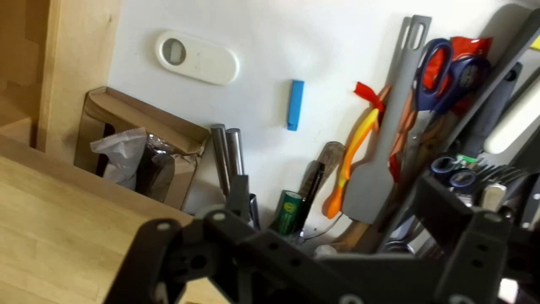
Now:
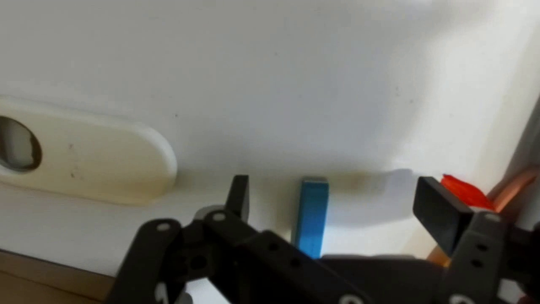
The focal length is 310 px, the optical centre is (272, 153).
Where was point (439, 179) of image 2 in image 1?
[355, 84]
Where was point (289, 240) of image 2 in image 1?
[285, 112]
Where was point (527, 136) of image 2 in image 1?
[393, 65]
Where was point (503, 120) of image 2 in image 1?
[381, 57]
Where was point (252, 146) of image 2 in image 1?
[272, 61]
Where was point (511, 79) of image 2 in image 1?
[383, 37]
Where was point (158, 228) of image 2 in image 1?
on the gripper
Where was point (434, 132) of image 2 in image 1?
[351, 60]
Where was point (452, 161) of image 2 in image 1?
[360, 75]
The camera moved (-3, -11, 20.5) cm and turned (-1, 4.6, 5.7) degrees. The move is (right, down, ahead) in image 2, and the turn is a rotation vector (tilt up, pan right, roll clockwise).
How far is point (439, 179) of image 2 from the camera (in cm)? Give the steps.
Same point in image 1: (355, 84)
Lens distortion: small
Without the rotation = (355, 84) rotated by (1, -4.6, -5.7) degrees = (322, 73)
Shift in x = 322 - 439 = -117 px
Pixels from centre = 322 - 272 = 50 px
Depth = (focal length * move right - pixels from centre * move ahead) / shift = (310 * (-3) - 50 * 20.5) / (-117) = (-930 - 1025) / (-117) = -1955 / (-117) = 16.7 cm
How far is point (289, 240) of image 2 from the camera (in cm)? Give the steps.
Same point in image 1: (285, 112)
Lens distortion: small
Without the rotation = (285, 112) rotated by (1, -4.6, -5.7) degrees = (256, 107)
Shift in y = 107 - 240 = -133 px
Pixels from centre = 107 - 153 = -46 px
Depth = (focal length * move down - pixels from centre * move ahead) / shift = (310 * (-11) - (-46) * 20.5) / (-133) = (-3410 - (-943)) / (-133) = -2467 / (-133) = 18.5 cm
